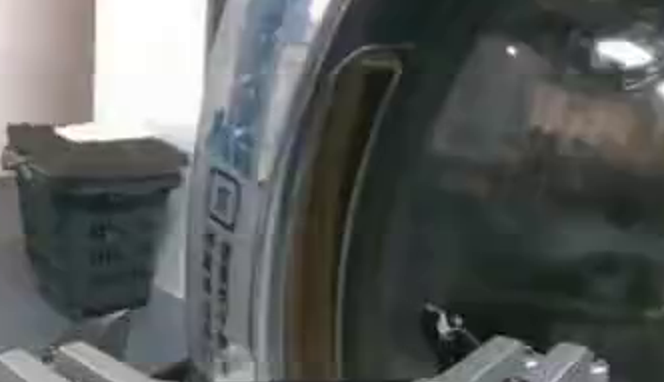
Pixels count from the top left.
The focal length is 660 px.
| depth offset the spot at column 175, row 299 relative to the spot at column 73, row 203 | 23 cm |
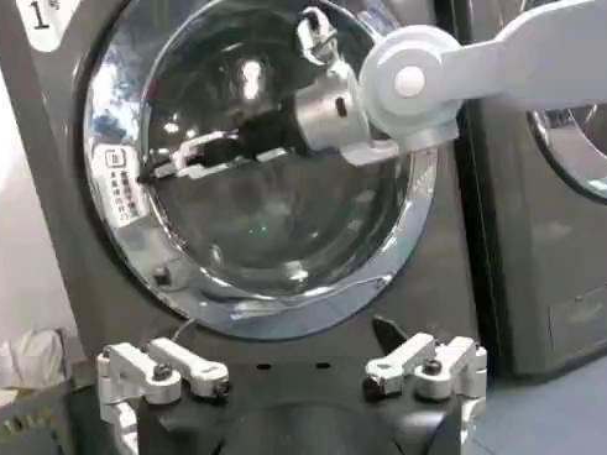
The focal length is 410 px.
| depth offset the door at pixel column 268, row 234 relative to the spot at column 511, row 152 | -16 cm |
